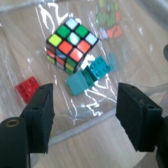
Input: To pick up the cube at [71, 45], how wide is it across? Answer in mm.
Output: 55 mm
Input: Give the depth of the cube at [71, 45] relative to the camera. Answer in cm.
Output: 21.5 cm
